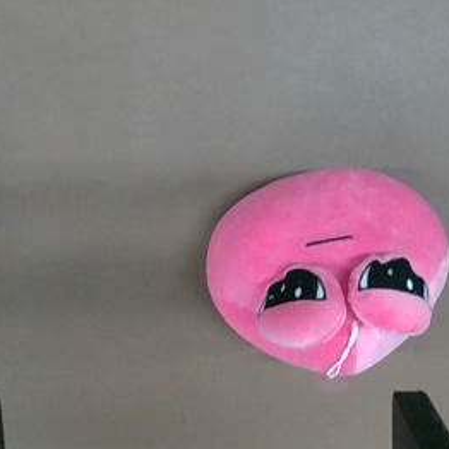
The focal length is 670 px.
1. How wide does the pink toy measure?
About 17.8 cm.
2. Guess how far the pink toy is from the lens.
About 46.5 cm.
